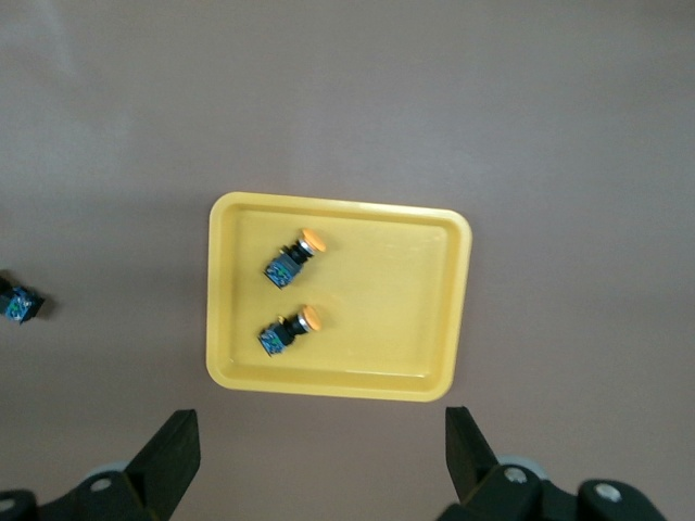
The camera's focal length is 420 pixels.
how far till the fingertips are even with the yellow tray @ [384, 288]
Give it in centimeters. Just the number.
41.1
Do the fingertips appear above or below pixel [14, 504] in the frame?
above
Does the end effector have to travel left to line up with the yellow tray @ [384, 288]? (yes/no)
no
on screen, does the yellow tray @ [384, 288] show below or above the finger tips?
above
